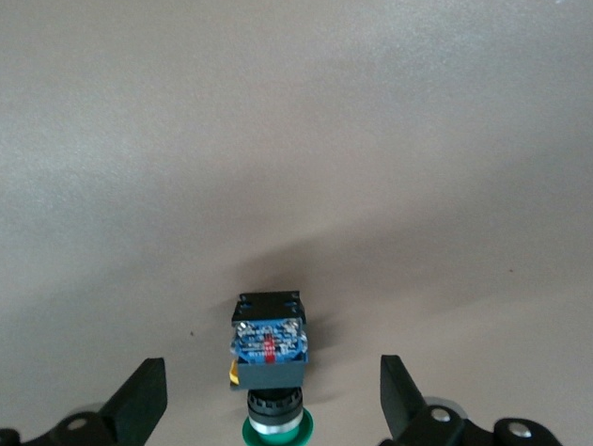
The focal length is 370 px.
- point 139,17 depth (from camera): 15 centimetres
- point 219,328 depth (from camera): 20 centimetres
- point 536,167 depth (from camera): 18 centimetres
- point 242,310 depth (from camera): 18 centimetres
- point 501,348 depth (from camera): 21 centimetres
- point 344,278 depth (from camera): 19 centimetres
